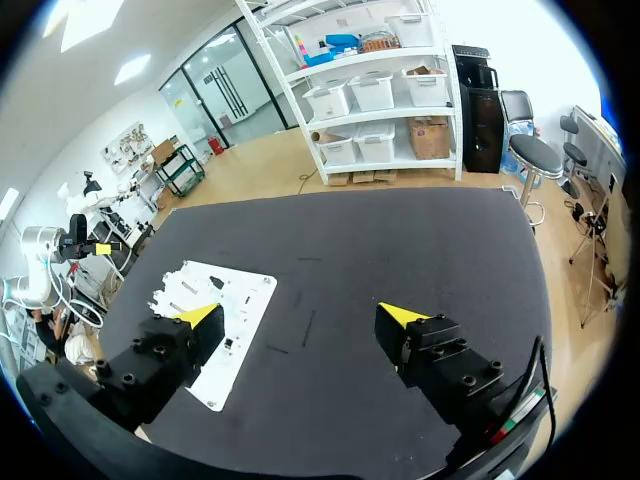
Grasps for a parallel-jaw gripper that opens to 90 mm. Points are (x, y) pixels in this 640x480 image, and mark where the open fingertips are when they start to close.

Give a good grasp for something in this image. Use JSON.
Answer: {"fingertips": [[247, 325], [265, 287]]}

